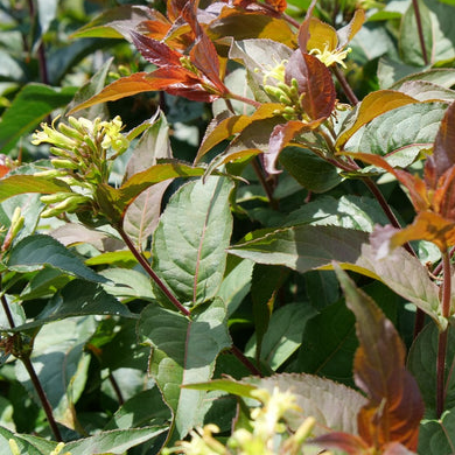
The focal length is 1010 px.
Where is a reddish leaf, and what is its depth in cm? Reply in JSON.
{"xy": [382, 376], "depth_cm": 33.5}
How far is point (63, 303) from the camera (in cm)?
44.7
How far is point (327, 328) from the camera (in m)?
0.48
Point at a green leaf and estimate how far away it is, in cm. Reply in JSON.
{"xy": [349, 258], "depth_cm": 38.8}
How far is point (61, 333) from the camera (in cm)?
55.1
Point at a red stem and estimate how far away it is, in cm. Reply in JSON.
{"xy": [443, 334], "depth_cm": 38.4}
